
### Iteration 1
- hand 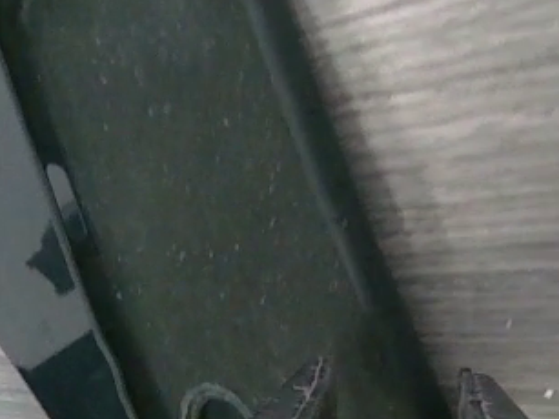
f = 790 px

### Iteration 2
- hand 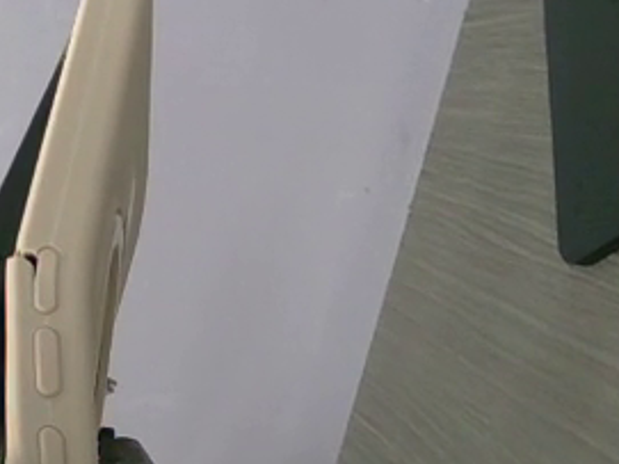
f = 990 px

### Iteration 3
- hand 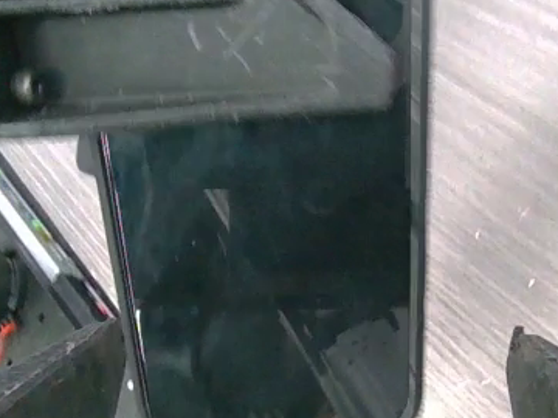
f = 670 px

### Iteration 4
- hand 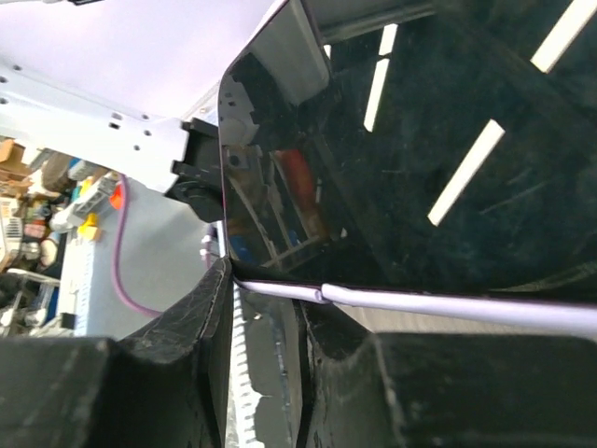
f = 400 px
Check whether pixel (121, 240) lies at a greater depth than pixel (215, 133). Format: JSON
{"result": true}
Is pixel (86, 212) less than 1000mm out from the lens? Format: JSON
{"result": true}
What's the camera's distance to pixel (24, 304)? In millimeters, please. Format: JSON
{"result_mm": 2221}
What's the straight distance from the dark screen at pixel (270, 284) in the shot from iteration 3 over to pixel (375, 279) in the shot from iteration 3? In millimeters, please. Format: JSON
{"result_mm": 25}
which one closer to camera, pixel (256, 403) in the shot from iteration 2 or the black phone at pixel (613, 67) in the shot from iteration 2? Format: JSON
{"result": "black phone at pixel (613, 67) in the shot from iteration 2"}
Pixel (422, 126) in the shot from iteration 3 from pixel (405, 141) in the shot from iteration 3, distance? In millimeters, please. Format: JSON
{"result_mm": 5}
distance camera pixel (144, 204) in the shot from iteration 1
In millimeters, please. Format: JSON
{"result_mm": 195}
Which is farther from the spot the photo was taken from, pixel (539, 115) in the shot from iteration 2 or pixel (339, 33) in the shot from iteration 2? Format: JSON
{"result": "pixel (339, 33) in the shot from iteration 2"}
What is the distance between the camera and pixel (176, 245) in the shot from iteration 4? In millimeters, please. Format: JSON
{"result_mm": 604}
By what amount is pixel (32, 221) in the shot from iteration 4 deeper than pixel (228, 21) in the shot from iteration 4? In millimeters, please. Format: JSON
{"result_mm": 1820}
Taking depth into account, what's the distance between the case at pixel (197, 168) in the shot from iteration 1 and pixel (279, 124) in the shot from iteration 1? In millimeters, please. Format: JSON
{"result_mm": 26}
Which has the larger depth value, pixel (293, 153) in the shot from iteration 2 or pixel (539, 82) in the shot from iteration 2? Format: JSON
{"result": "pixel (293, 153) in the shot from iteration 2"}
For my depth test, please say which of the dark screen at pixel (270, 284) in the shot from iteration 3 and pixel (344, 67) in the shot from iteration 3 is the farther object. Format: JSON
{"result": "dark screen at pixel (270, 284) in the shot from iteration 3"}
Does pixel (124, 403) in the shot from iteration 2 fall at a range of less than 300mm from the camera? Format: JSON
{"result": false}
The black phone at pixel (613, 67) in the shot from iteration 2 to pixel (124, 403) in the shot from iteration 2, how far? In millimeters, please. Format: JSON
{"result_mm": 372}
